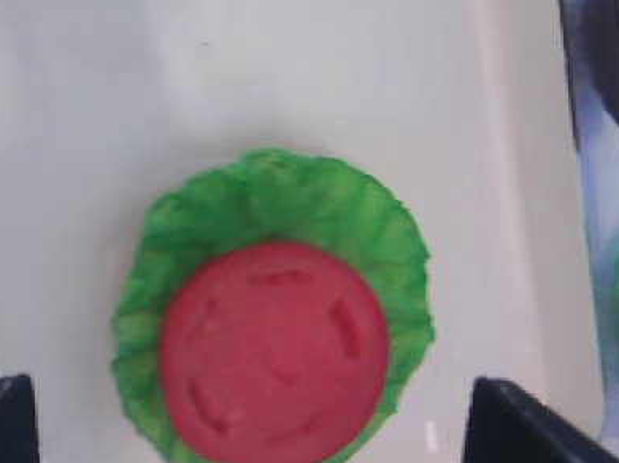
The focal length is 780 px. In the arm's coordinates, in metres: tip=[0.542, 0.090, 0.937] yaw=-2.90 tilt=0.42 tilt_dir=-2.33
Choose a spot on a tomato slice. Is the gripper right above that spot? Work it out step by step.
Tomato slice: pixel (275, 346)
Where the gripper would land: (88, 249)
Error right in the picture ≈ 0.056 m
Error up in the picture ≈ -0.032 m
Picture right, in the arm's axes = (cos(yaw), sin(yaw)) = (cos(-2.90), sin(-2.90)) = (-0.971, -0.239)
Picture up, in the arm's axes = (-sin(yaw), cos(yaw)) = (0.239, -0.971)
Move = error right × picture right + error up × picture up = 0.056 × (-0.971, -0.239) + (-0.032) × (0.239, -0.971) = (-0.062, 0.018) m
Target = tip + move = (0.542, 0.090) + (-0.062, 0.018) = (0.480, 0.108) m
Distance to move = √((-0.062)² + 0.018²) = 0.065 m
Lined up (within 0.02 m)? 0.065 ≥ 0.02, so no
